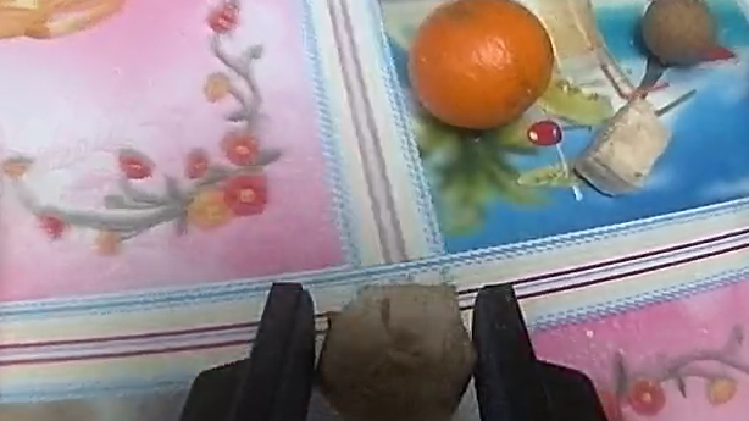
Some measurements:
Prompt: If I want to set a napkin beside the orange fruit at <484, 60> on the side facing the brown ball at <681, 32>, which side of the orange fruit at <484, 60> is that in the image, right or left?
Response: right

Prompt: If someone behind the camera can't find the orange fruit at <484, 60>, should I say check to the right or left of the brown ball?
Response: left

